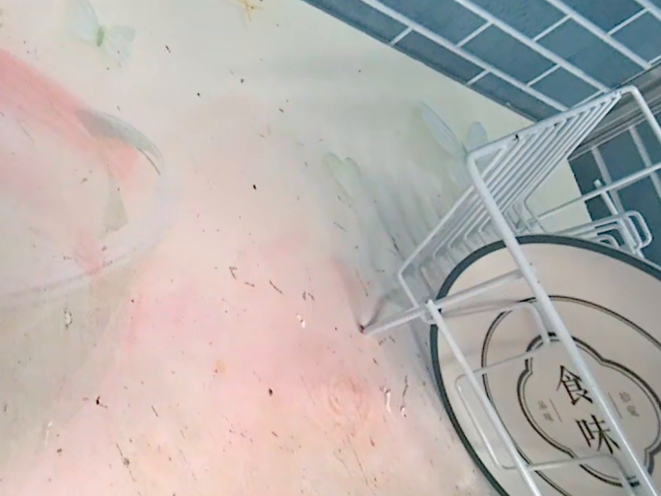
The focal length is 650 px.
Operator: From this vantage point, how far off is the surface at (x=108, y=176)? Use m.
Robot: Approximately 0.315 meters.
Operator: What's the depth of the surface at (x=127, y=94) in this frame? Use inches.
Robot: Roughly 13.7 inches.
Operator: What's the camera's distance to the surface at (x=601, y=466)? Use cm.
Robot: Maybe 38.9 centimeters.
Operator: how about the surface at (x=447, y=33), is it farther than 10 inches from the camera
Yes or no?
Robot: Yes
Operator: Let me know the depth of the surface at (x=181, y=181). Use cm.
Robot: It's roughly 35.2 centimeters from the lens.
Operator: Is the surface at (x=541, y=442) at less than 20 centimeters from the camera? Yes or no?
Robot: No
